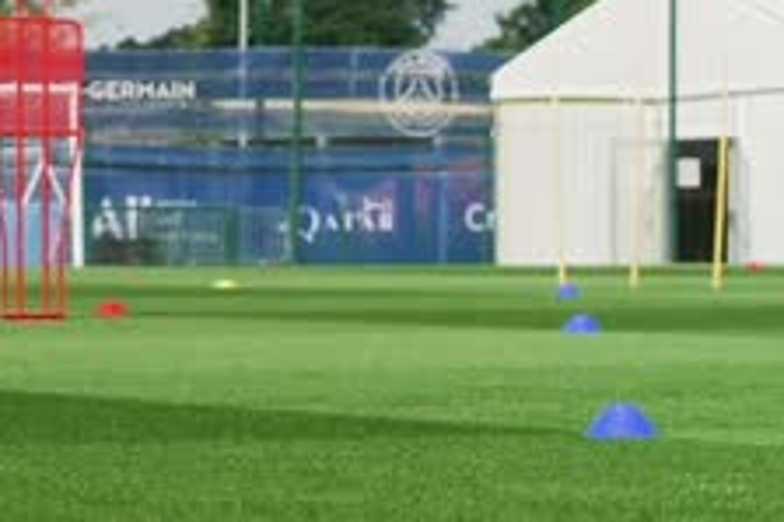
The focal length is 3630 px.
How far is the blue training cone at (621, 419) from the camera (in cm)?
1077.3
